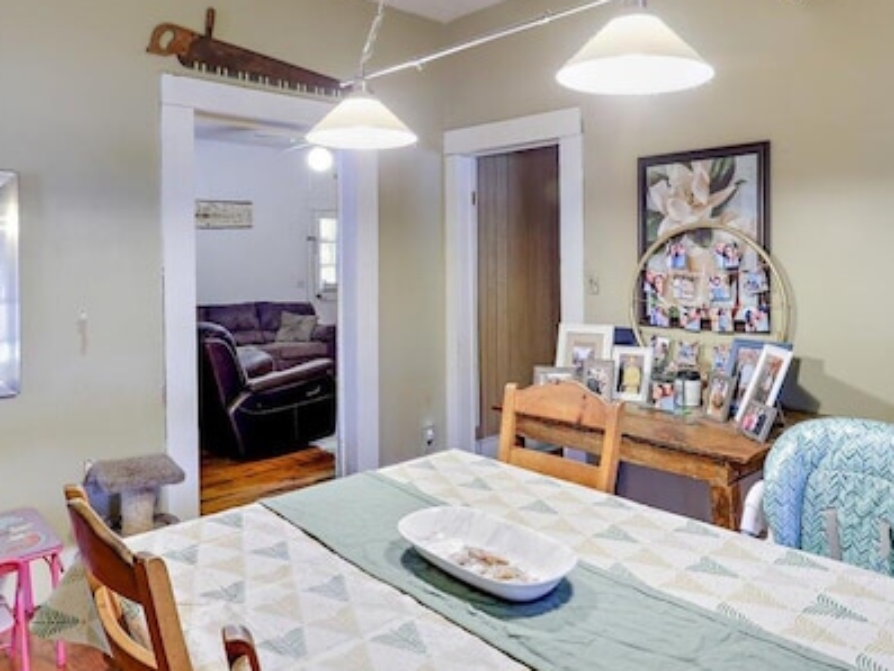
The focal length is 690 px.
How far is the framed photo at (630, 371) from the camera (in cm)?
285.4
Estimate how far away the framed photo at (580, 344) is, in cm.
302.7
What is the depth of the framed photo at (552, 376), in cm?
285.7
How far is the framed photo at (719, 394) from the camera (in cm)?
258.6
